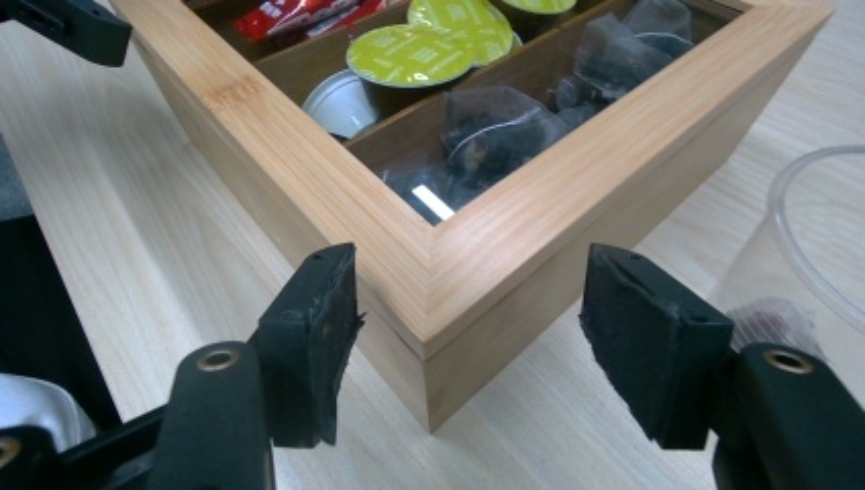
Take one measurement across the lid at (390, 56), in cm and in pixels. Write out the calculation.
True span ≈ 5.1 cm
Edges: (347, 56), (472, 56)
Apparent span = 472 - 347 = 125 px
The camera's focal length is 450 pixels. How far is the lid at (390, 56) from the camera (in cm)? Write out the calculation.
Distance = focal length * true span / apparent span = 450 * 5.1 / 125 = 18.4 cm
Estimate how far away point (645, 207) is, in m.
0.178
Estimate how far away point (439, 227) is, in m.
0.120
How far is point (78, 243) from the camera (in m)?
0.227
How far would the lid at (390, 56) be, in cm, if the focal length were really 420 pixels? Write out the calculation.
Distance = focal length * true span / apparent span = 420 * 5.1 / 125 = 17.1 cm
